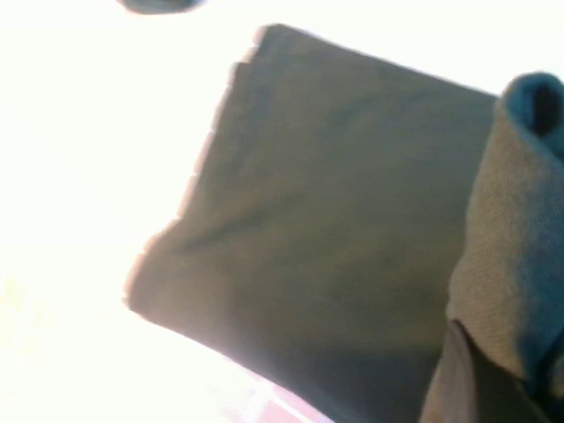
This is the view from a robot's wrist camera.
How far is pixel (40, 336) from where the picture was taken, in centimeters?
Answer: Depth: 48.5 cm.
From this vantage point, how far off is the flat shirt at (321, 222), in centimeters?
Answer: I'd estimate 38.4 cm.
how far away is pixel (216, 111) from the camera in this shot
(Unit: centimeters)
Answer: I'd say 45.5 cm.
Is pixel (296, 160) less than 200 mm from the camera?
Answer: No
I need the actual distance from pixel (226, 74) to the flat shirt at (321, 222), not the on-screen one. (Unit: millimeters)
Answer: The distance is about 164 mm.
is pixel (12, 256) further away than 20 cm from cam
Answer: Yes
